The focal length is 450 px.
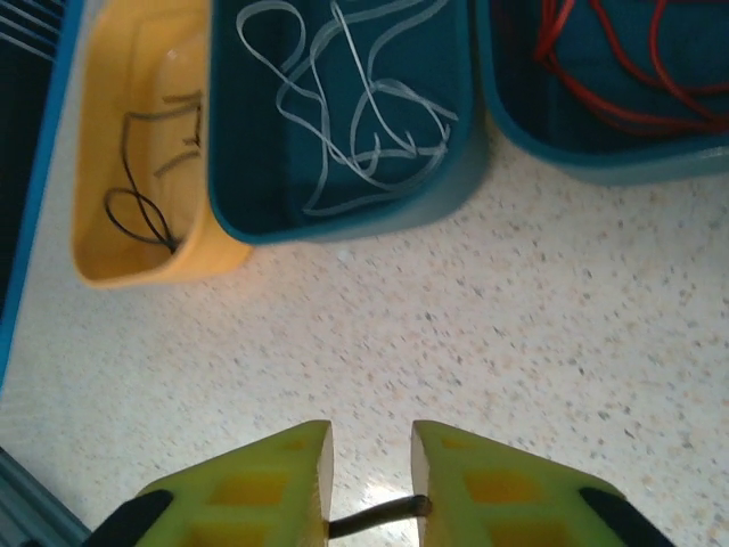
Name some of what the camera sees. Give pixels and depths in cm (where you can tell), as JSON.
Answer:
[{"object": "white cable", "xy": [353, 132]}, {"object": "desk", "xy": [513, 331], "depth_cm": 22.6}, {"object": "black cable", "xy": [375, 520]}]

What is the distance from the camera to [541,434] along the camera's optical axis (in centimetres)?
21.3

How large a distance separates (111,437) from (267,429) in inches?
7.60

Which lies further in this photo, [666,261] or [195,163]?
[195,163]

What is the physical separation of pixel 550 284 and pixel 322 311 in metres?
0.14

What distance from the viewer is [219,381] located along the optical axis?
33.3 centimetres

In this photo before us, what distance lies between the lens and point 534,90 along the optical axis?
21.6cm

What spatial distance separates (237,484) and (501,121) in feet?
0.52

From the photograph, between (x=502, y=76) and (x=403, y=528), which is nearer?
(x=502, y=76)

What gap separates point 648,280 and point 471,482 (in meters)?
0.17

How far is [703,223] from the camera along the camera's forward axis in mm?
190

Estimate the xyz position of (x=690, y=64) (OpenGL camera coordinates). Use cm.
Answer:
(14.4, 9.5, -19.5)

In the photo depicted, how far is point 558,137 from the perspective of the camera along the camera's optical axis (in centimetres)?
21.9

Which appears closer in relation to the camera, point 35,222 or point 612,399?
point 612,399

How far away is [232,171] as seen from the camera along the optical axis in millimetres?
274

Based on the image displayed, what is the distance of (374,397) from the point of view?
0.863ft

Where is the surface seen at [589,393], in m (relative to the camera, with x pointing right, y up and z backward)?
(0.103, -0.053, -0.204)

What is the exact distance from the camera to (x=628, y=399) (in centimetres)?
19.6
